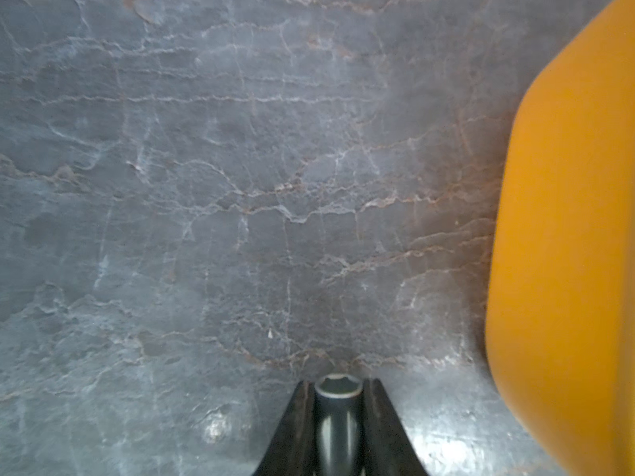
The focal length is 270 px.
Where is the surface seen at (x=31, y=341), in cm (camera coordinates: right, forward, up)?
(-10.7, 10.8, -3.7)

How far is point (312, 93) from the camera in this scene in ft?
0.36

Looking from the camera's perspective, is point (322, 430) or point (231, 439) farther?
point (231, 439)

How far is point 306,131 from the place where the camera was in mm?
108

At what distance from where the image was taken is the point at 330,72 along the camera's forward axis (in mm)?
108

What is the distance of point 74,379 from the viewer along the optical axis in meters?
0.11

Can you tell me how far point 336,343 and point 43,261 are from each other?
0.12 m

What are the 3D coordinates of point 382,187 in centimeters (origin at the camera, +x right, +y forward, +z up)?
(2.7, 10.6, 1.9)

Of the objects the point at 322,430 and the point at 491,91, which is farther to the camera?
the point at 491,91

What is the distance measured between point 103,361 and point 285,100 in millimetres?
118

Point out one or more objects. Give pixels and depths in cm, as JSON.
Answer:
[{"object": "socket", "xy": [337, 411], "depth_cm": 7.6}]

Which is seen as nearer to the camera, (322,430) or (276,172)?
(322,430)

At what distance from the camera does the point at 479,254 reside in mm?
103

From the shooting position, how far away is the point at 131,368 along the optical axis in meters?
0.11

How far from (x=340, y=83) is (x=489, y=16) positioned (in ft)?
0.23

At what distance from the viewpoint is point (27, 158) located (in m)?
0.11

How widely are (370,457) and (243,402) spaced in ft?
0.18

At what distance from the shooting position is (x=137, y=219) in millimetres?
109
